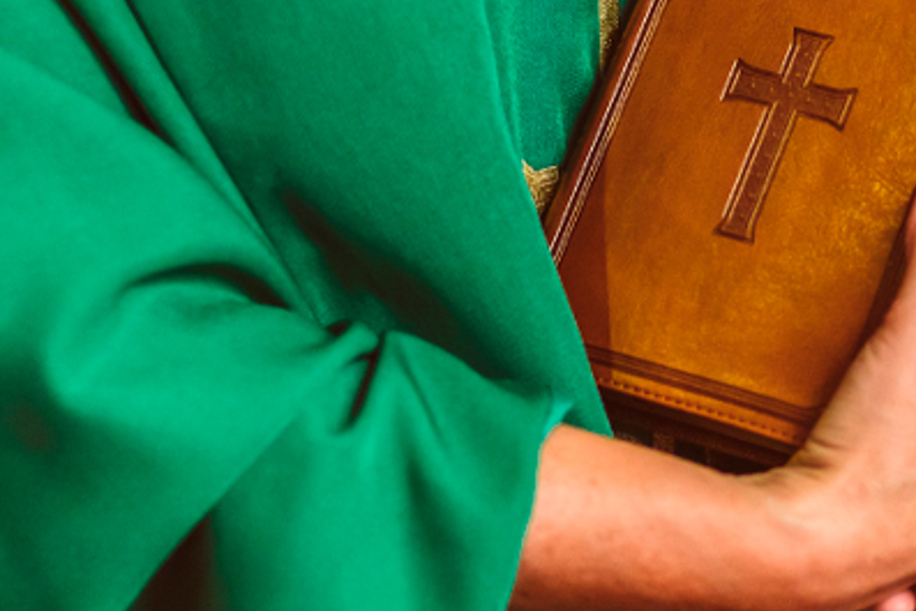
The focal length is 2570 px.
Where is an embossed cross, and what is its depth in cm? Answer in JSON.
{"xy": [778, 121], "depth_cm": 68.0}
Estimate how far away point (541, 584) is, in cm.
61.9
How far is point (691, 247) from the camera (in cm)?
67.4
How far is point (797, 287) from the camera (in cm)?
66.6
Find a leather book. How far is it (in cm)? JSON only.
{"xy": [792, 127], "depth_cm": 67.9}
